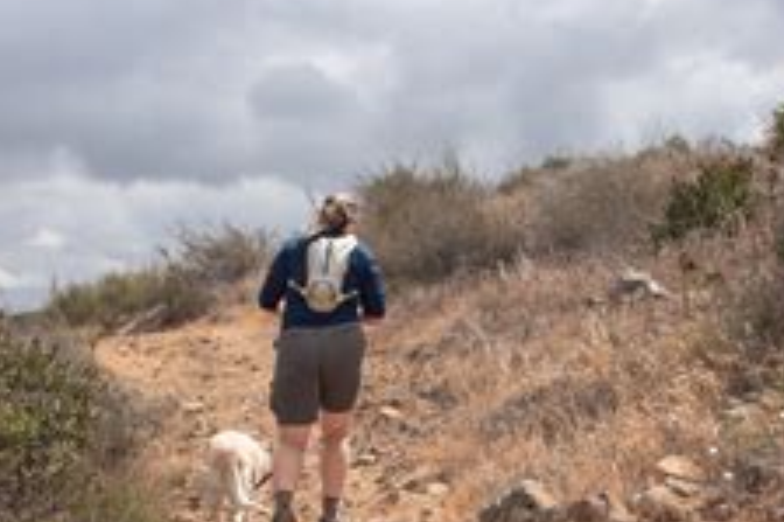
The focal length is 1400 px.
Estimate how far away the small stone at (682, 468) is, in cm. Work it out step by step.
Opposite edges: (655, 465), (703, 471)
True size: about 22.5 cm
Size in the image = sqrt((703 - 655)^2 + (471 - 465)^2) = 48 px
Distance = focal length * true size / size in the image = 1400 * 22.5 / 48 = 656.2 cm
